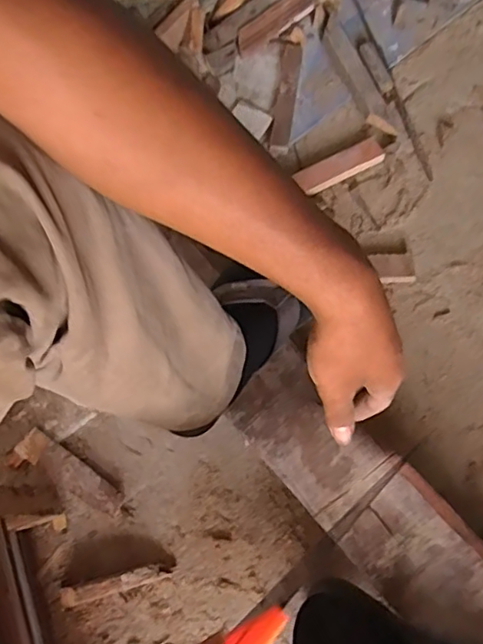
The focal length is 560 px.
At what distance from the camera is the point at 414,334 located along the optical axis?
2.543ft

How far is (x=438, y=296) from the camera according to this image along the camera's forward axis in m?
0.79

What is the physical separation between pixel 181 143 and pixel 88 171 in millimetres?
40

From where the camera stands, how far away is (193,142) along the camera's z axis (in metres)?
0.25

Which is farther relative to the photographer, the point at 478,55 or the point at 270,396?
the point at 478,55

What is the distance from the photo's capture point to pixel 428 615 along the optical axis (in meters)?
0.59

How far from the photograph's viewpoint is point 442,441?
730 mm

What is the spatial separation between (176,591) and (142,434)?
7.86 inches

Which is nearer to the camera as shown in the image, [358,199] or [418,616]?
[418,616]

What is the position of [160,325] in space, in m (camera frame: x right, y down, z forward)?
(-0.056, 0.004, 0.384)

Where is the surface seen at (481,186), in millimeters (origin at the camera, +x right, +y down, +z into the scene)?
(348, -194, 846)

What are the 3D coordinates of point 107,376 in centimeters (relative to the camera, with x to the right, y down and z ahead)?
(-8.7, 3.6, 36.3)

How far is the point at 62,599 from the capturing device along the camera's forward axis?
660 millimetres

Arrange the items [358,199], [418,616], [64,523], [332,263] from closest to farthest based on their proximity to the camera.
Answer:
[332,263]
[418,616]
[64,523]
[358,199]

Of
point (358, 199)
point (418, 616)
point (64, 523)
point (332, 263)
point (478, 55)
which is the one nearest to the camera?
point (332, 263)

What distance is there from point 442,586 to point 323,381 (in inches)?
14.54

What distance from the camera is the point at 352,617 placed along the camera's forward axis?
0.56 m

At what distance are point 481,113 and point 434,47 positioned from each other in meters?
0.13

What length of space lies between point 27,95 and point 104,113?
28 millimetres

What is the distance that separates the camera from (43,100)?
0.712 feet

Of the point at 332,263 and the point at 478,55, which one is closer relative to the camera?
the point at 332,263

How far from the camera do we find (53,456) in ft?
2.29

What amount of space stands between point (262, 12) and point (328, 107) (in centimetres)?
18.1
